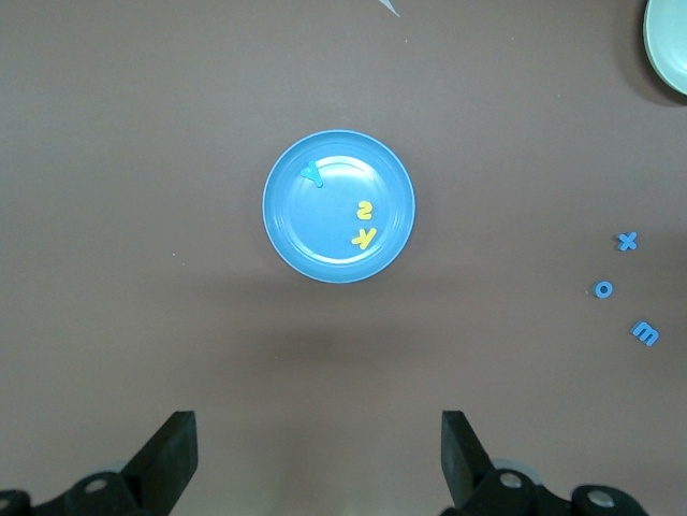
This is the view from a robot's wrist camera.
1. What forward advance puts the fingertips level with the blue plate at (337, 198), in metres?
The approach depth from the fingertips to the blue plate at (337, 198) is about 0.402 metres.
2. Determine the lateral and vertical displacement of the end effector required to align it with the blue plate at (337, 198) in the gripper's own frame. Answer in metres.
The alignment correction needed for the blue plate at (337, 198) in the gripper's frame is 0.003 metres left and 0.113 metres up.
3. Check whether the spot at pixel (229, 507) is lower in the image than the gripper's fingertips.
Yes.
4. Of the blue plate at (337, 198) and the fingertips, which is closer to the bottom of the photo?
The fingertips are nearer the bottom of the photo than the blue plate at (337, 198).
